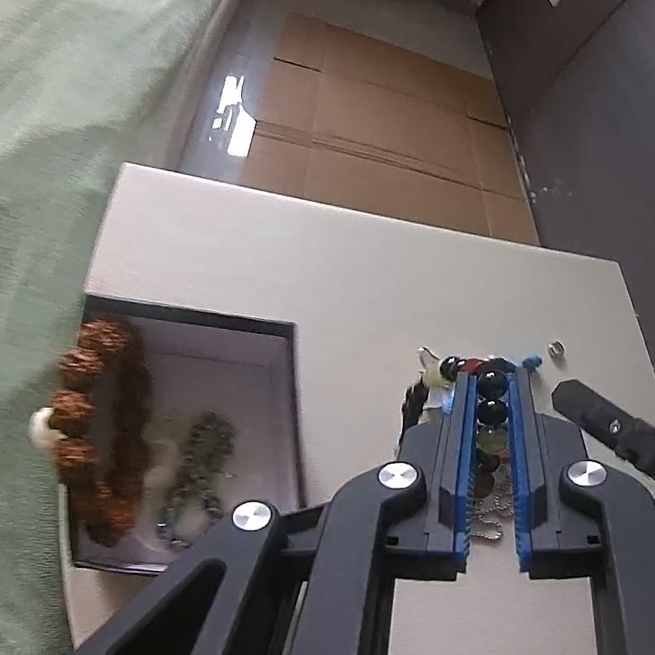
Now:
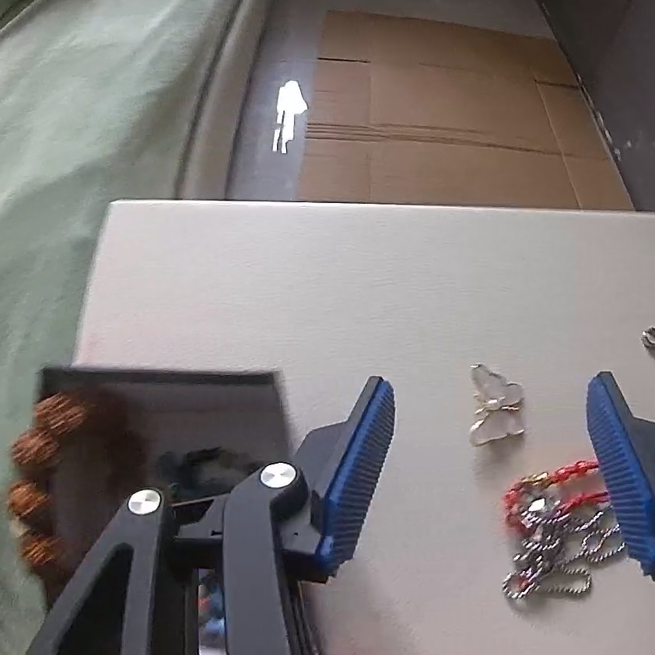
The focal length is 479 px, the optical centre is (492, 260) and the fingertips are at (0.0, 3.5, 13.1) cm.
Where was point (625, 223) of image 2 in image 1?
[545, 256]
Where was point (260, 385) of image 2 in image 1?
[276, 336]
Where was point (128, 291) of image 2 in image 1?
[136, 246]
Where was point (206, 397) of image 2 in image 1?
[221, 343]
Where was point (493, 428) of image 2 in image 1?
[432, 399]
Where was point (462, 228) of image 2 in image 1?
[409, 237]
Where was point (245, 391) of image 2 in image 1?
[261, 341]
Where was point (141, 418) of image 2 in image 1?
[151, 358]
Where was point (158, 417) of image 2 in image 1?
[165, 359]
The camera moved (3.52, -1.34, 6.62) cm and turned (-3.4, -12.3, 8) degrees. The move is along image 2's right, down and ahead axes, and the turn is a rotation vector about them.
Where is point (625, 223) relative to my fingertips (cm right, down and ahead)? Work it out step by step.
In image 1: (545, 256)
Lens distortion: too large to triangulate
Depth: about 33.6 cm
Right of the camera: about 9.6 cm
Down from the camera: about -2.6 cm
From the fingertips = (right, down, depth) - fingertips = (9.6, -2.6, 33.6) - (0.0, 3.5, 13.1) = (9.6, -6.1, 20.5) cm
Between the fingers? no
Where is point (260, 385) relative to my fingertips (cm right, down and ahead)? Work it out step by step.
In image 1: (276, 336)
Lens distortion: noticeable, but triangulation still works here
Corrected for the turn = (276, 336) rotated by (3.4, 12.3, -8) degrees = (401, 323)
Shift in x = 401 - 260 = 141 px
Pixels from centre = 401 - 492 = -91 px
Depth = (focal length * move right - pixels from centre * move ahead) / shift = (479 * 3.52 - (-91) * 6.62) / 141 = (1686.08 - (-602.42)) / 141 = 2288.5 / 141 = 16.2 cm
Right of the camera: about -8.8 cm
Down from the camera: about 4.8 cm
From the fingertips = (right, down, depth) - fingertips = (-8.8, 4.8, 16.2) - (0.0, 3.5, 13.1) = (-8.8, 1.3, 3.1) cm
Between the fingers? no
